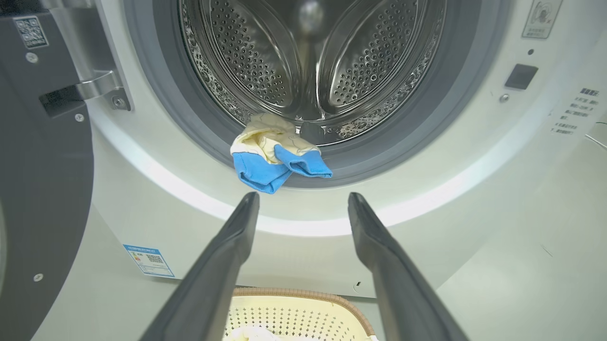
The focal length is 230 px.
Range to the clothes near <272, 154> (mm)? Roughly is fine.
270

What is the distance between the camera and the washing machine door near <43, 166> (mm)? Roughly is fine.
178

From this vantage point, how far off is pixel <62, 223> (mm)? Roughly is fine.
205

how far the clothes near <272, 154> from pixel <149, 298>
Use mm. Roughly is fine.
431

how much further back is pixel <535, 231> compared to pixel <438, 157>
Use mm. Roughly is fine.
413

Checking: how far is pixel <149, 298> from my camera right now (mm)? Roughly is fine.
455

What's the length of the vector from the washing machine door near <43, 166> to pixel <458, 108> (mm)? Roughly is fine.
371

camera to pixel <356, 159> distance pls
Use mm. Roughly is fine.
282

